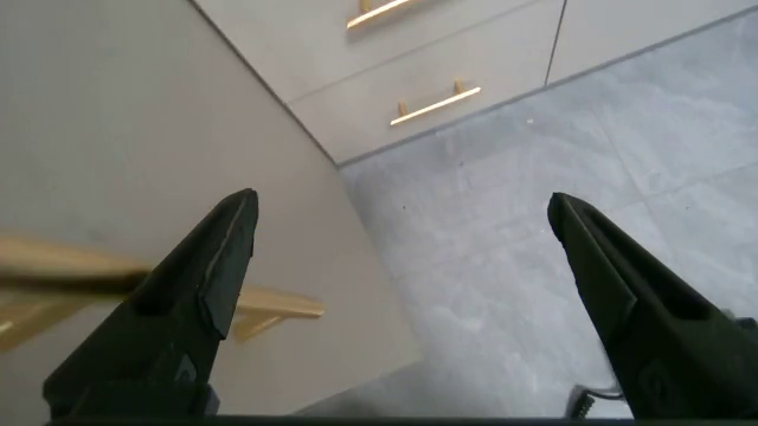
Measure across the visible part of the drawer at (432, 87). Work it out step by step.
Actual span ≈ 36.5 cm
Endpoints: (315, 136), (553, 37)
Span in the image = √((553 - 315)² + (136 - 37)²) = 258 px
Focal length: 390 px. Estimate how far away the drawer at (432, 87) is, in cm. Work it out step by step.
Distance from the camera = focal length × actual span / span in the image = 390 × 36.5 / 258 = 55.2 cm
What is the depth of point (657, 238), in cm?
68.3
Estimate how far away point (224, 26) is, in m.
0.395
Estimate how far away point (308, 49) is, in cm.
44.4
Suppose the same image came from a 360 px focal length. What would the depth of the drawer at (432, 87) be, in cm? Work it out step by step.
Distance from the camera = focal length × actual span / span in the image = 360 × 36.5 / 258 = 50.9 cm
